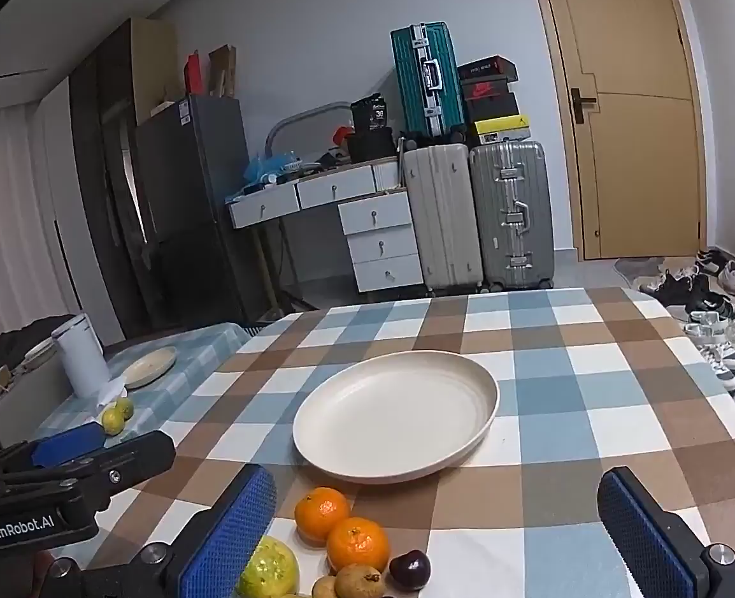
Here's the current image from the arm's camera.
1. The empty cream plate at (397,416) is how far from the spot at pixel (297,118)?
~2.62 m
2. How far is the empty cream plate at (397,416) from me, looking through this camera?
~0.37 m
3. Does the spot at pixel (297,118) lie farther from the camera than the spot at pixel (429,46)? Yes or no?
yes
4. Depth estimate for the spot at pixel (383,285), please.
~2.18 m
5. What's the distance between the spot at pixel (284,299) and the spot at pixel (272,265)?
~0.26 m
